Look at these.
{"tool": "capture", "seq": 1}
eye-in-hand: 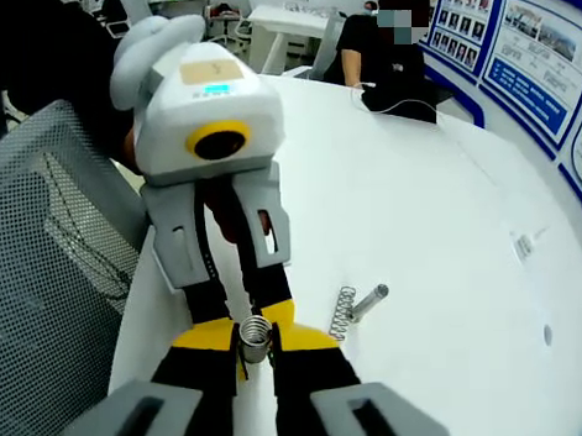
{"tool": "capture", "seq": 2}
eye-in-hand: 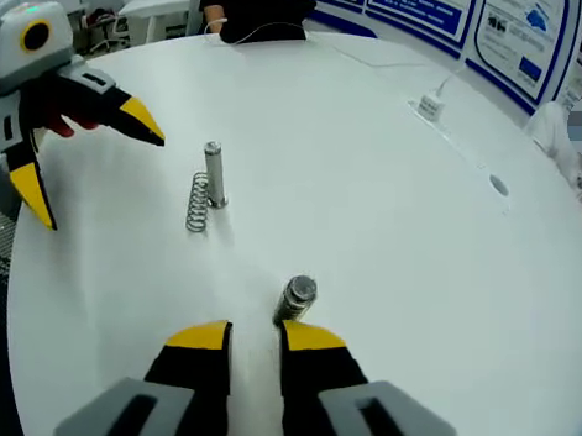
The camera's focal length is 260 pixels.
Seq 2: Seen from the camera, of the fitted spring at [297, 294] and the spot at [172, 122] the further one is the spot at [172, 122].
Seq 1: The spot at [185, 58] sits 90 mm from the camera.
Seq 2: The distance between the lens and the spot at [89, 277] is 144 mm.
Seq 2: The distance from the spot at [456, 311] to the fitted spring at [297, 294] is 157 mm.
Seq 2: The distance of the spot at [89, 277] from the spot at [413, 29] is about 2639 mm.
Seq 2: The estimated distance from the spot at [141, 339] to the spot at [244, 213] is 122 mm.
